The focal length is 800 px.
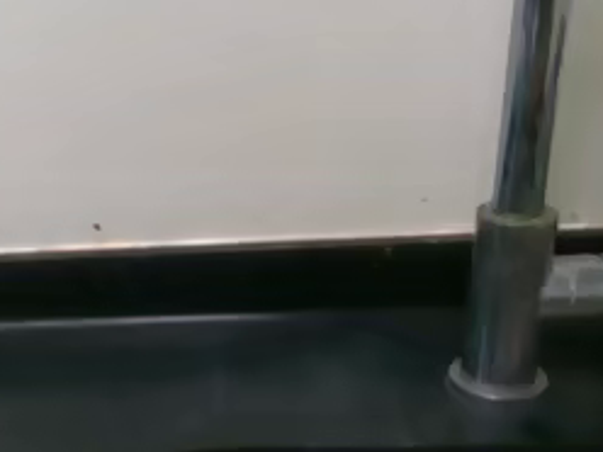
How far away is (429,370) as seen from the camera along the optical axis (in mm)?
387

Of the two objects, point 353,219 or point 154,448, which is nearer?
point 154,448

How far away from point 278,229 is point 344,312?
0.065 metres

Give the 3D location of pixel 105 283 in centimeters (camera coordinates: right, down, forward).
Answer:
(-11.3, 3.3, 44.6)

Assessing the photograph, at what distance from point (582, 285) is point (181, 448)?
18.7 centimetres

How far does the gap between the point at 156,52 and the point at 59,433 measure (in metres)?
0.209

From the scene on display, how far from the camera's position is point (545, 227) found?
352mm

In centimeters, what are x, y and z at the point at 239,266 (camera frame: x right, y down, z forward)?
(-3.6, 2.3, 44.7)

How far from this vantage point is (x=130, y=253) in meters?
0.448

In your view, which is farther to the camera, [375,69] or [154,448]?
[375,69]

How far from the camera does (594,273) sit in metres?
0.370

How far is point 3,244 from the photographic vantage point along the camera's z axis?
0.456 meters

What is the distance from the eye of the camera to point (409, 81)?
447 millimetres

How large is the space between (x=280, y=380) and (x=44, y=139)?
0.630 feet

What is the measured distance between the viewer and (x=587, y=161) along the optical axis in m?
0.461

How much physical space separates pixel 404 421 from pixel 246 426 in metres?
0.069

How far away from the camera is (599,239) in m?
0.431

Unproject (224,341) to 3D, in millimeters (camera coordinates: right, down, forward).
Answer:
(-41, 60, 413)

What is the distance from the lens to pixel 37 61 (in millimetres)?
426

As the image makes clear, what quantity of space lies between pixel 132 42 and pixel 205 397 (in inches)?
7.64

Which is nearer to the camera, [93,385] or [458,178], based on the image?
[93,385]
